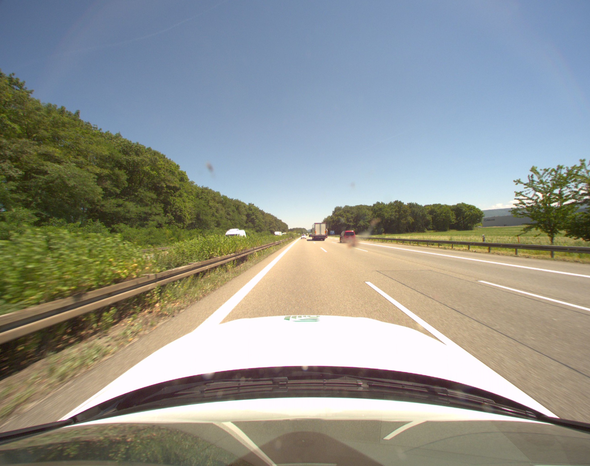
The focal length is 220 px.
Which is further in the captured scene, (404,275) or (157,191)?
(157,191)

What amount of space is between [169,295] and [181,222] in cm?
5326

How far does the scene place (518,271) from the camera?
27.1 ft

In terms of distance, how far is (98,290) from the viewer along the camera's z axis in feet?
11.1

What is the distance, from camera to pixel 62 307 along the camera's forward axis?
292 cm

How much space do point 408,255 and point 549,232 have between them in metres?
12.7

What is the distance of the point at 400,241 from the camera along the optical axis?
3422cm

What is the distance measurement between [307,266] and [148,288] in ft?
22.2

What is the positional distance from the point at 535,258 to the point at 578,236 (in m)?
7.95

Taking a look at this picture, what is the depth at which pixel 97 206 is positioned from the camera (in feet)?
115

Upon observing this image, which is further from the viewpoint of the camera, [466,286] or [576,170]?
[576,170]

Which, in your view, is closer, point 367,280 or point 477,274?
point 367,280

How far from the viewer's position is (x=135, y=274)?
4894 millimetres

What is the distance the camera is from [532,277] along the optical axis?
7.13 metres

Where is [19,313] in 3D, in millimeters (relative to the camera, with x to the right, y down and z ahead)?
(-3071, 888, 2428)

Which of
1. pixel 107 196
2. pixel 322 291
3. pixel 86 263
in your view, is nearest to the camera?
pixel 86 263

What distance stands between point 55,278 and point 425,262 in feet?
41.5

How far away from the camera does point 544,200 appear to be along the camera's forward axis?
707 inches

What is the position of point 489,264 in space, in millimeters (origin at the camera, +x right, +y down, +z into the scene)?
(8606, 1461, 9991)

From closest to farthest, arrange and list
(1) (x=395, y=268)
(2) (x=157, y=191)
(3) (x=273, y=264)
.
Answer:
(1) (x=395, y=268), (3) (x=273, y=264), (2) (x=157, y=191)

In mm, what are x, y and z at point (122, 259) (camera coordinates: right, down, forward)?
(-3068, 471, 3832)

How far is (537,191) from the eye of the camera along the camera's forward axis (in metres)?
16.9

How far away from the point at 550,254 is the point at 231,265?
723 inches
